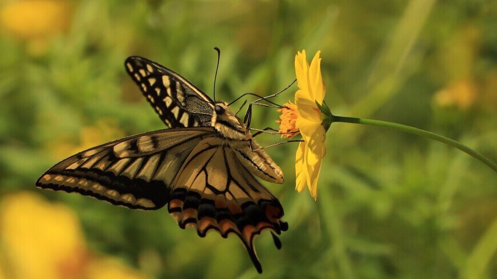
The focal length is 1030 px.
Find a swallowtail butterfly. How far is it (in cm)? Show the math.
Position in the image: (181, 164)
Endpoints: (58, 163), (279, 203)
Span in pixels = √((279 − 58)² + (203 − 163)²) = 225 px
Real span ≈ 4.7 cm
Depth = focal length × real span ÷ span in pixels = 1030 × 4.7 ÷ 225 = 21.5 cm
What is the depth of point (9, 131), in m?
0.306
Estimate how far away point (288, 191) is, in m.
0.258
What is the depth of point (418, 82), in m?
0.363
